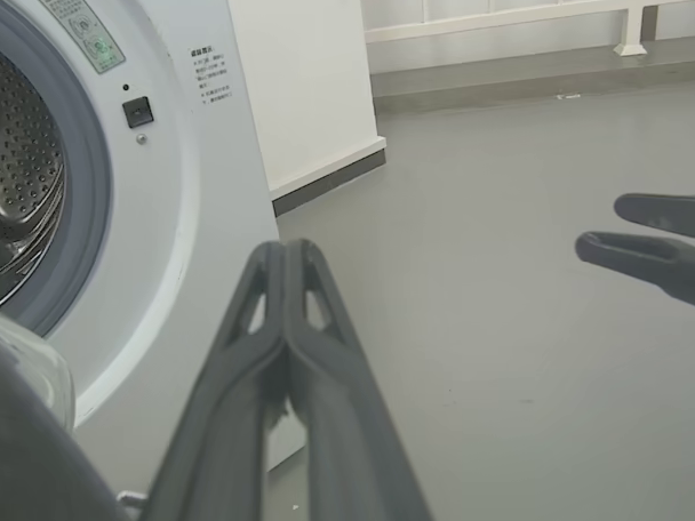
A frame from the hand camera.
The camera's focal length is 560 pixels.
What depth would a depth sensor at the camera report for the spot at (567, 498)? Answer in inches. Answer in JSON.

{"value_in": 25.3}

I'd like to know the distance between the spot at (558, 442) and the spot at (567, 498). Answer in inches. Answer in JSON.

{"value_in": 2.9}

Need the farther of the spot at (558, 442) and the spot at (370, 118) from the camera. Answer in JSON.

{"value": "spot at (370, 118)"}

